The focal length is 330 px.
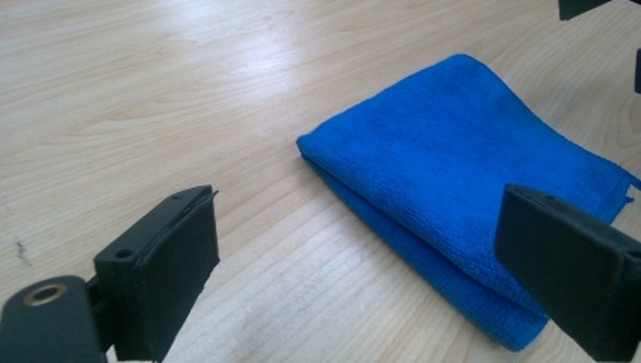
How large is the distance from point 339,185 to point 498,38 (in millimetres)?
255

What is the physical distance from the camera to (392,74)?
10.33 inches

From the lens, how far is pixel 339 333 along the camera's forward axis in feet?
0.48

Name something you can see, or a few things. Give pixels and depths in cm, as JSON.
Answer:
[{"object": "blue cloth", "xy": [461, 165], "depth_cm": 19.1}]

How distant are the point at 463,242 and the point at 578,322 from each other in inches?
2.82

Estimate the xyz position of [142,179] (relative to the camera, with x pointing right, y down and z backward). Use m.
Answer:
(-0.099, -0.001, -0.182)

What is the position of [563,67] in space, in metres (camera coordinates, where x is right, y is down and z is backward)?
(0.223, -0.105, -0.300)

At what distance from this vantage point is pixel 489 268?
133 mm

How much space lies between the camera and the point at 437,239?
0.14 m

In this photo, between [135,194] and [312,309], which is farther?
[135,194]

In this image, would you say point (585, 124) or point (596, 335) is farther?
point (585, 124)

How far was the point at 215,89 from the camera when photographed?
0.756 ft

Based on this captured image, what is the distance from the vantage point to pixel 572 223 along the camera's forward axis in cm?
7.1

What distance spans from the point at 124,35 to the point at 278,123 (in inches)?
6.10

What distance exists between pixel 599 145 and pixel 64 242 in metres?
0.34

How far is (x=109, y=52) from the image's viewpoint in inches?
9.60

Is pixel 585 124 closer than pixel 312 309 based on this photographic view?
No

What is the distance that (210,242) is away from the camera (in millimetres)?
88
